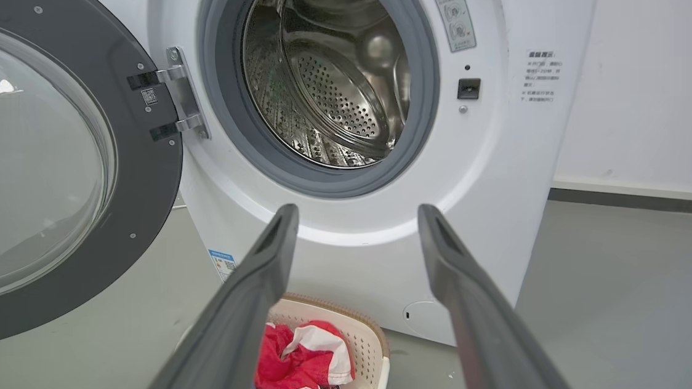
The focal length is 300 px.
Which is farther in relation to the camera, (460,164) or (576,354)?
(576,354)

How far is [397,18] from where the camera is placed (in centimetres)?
31.7

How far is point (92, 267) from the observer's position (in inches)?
16.79

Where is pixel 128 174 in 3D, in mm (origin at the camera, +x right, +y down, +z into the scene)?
(-306, -28, 426)

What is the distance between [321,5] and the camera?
69.4 cm

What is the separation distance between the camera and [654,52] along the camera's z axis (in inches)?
26.39

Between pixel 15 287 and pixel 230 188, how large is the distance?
30.7cm

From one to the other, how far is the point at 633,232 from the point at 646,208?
140 mm

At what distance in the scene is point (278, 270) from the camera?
3.48 inches

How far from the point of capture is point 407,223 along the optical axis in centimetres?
44.9

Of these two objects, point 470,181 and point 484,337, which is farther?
point 470,181

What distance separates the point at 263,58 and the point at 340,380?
2.341ft

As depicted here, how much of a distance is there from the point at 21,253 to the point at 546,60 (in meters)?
0.639

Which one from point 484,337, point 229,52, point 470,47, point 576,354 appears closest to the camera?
point 484,337

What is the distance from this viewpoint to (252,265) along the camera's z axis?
8.4 cm

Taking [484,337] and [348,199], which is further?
[348,199]

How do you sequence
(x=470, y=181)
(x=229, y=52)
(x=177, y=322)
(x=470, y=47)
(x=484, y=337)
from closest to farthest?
(x=484, y=337) < (x=470, y=47) < (x=470, y=181) < (x=229, y=52) < (x=177, y=322)

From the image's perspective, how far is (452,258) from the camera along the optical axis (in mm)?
82

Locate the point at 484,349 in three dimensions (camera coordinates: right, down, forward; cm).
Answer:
(2.9, 3.2, 6.2)

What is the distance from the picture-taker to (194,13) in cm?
40.6

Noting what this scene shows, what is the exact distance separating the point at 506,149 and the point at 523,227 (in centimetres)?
11.0

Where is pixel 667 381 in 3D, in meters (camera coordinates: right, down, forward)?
(0.554, 0.324, 0.472)

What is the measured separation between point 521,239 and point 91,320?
3.140 feet
